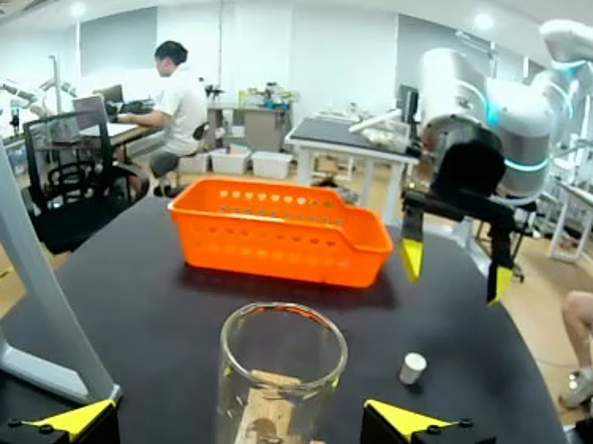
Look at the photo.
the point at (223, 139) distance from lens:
389.3 cm.
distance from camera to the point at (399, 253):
56.9 cm.
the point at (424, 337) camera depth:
37.0 cm.
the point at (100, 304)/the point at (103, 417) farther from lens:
The point at (100, 304).
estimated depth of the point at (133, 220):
57.1 cm.
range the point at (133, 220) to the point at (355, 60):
491.6 cm.
